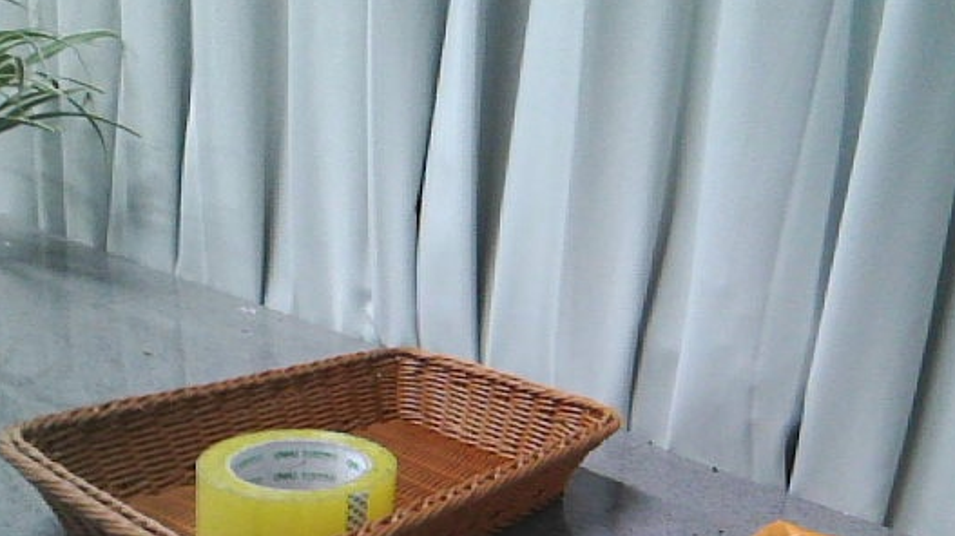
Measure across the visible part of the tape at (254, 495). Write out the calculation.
Real span ≈ 10.4 cm
Edges: (196, 496), (394, 496)
Span in the image = 394 − 196 = 198 px
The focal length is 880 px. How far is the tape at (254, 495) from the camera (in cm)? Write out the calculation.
Distance from the camera = focal length × real span / span in the image = 880 × 10.4 / 198 = 46.2 cm
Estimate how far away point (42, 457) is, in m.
0.477
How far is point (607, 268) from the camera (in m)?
0.788
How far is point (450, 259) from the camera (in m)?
0.878
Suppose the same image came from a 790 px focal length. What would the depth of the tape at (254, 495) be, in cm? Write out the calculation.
Distance from the camera = focal length × real span / span in the image = 790 × 10.4 / 198 = 41.5 cm
